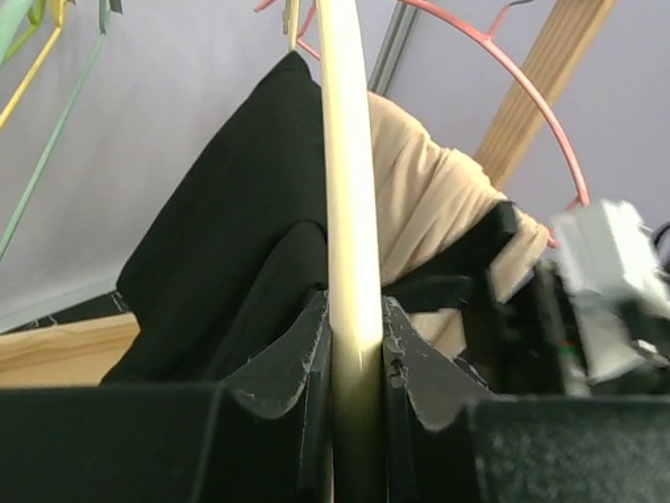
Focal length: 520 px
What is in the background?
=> A plain pale grey wall
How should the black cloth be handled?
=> Grip a fold of the fabric gently and lift it slowly so it doesn't snag.
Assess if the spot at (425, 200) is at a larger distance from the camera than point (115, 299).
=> No
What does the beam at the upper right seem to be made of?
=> Light-coloured wood
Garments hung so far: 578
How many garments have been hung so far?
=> So far, 578 garments have been hung.
